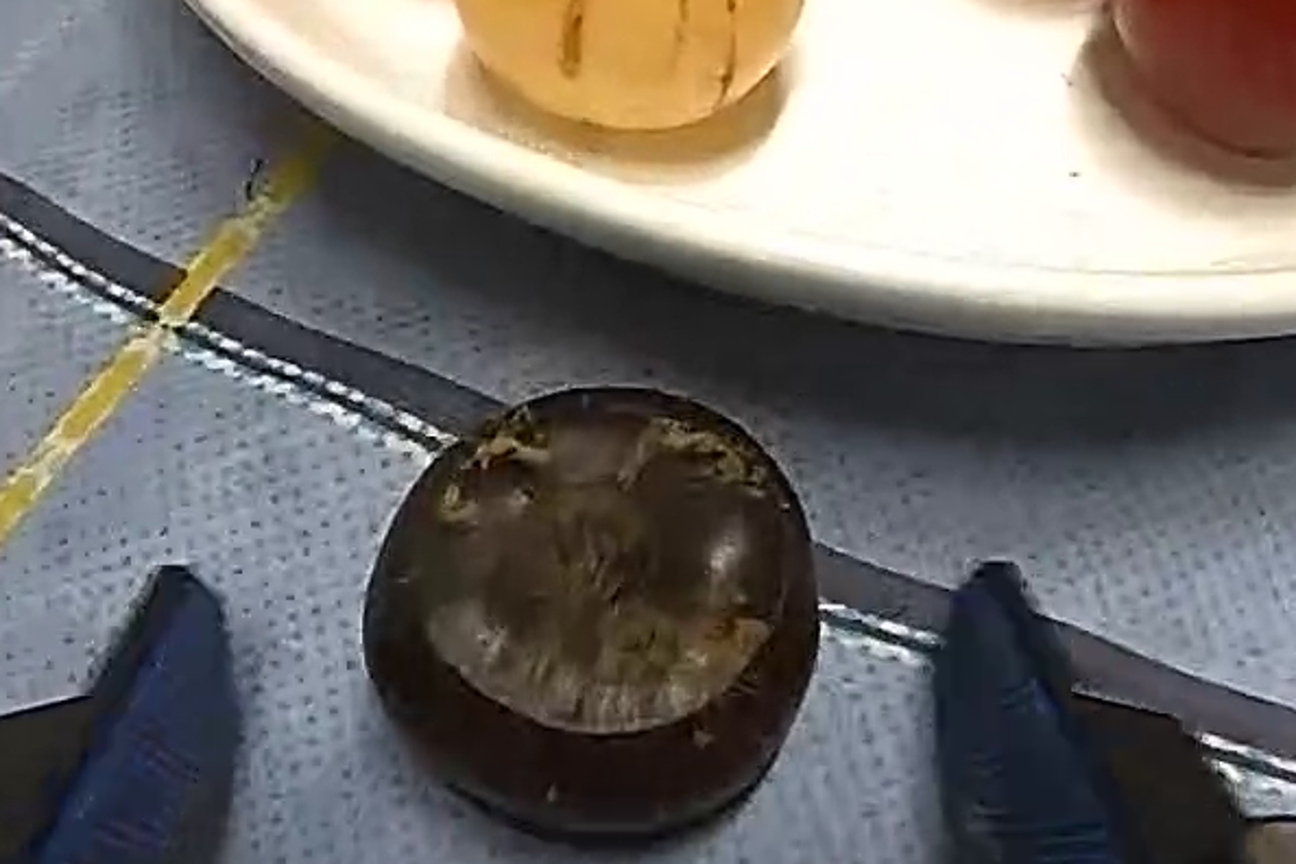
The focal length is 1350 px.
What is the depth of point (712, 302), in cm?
15.6
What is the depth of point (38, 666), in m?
0.131
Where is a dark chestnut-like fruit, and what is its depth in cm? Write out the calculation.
Position in the image: (590, 607)
Edges: (496, 816), (700, 406)
Span in pixels = √((700 − 496)² + (816 − 406)²) = 458 px
Actual span ≈ 4.2 cm
Depth = focal length × actual span / span in pixels = 1350 × 4.2 / 458 = 12.4 cm
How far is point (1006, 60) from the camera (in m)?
0.169
